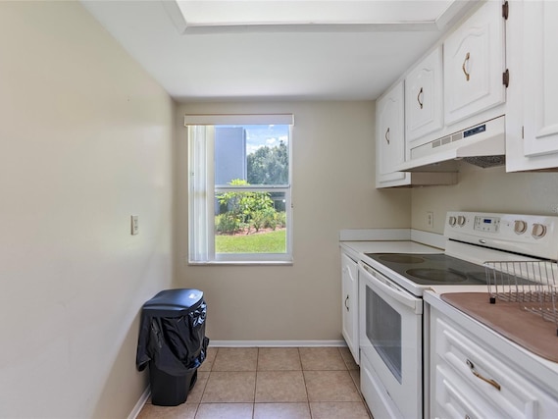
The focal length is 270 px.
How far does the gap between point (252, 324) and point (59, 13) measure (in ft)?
7.84

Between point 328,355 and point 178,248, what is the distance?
5.26 ft

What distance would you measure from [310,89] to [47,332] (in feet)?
7.04

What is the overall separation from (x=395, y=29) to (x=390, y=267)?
125 cm

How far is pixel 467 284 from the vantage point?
1231mm

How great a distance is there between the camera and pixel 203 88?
2150 millimetres

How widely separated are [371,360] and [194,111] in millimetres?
2360

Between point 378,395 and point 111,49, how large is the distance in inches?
93.4

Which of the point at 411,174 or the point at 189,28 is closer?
the point at 189,28

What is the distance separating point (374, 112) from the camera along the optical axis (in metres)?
2.50

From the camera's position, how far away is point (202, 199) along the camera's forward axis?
8.14 ft

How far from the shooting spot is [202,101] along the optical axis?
242cm

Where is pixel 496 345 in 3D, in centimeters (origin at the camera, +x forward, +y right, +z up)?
(79, 61, -38)

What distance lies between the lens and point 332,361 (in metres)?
2.26

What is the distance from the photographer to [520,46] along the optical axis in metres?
1.03

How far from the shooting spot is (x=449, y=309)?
3.29ft

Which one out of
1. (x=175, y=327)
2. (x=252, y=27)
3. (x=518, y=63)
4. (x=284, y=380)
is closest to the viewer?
(x=518, y=63)

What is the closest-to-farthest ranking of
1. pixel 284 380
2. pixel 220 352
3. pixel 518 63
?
pixel 518 63 → pixel 284 380 → pixel 220 352

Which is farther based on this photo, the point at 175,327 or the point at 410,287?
the point at 175,327

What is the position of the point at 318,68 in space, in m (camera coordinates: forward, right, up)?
(1.82, 0.26, 0.93)

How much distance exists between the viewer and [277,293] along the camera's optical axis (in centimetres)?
250

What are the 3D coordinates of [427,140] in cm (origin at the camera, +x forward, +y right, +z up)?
(165, 88, 41)

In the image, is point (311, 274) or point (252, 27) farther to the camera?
point (311, 274)
